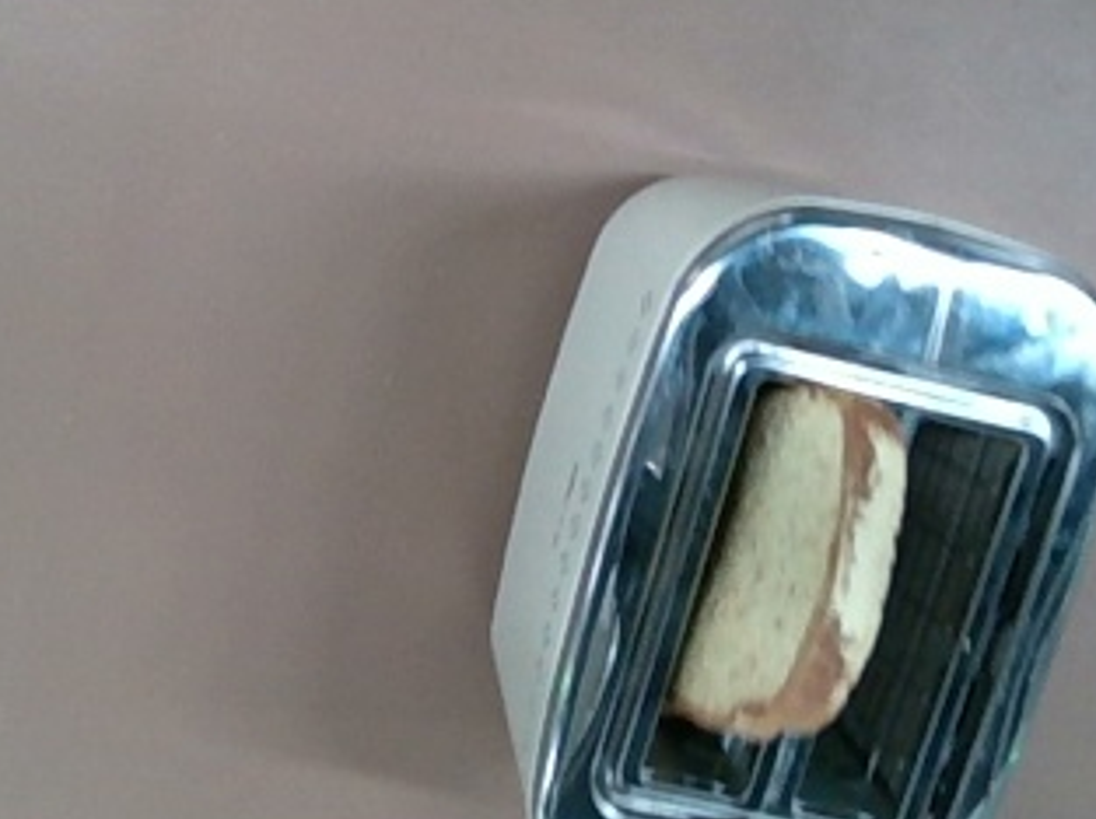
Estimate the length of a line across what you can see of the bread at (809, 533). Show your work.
Actual size ≈ 10.3 cm
Opposite edges: (753, 741), (847, 397)
Apparent size = √((847 - 753)² + (741 - 397)²) = 357 px
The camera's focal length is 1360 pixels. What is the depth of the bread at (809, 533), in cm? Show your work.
Distance from the camera = focal length × actual size / apparent size = 1360 × 10.3 / 357 = 39.2 cm
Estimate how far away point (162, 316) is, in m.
0.593
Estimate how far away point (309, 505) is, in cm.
60.8
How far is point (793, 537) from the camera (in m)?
0.395
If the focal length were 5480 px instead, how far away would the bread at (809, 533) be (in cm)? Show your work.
Distance from the camera = focal length × actual size / apparent size = 5480 × 10.3 / 357 = 158.1 cm
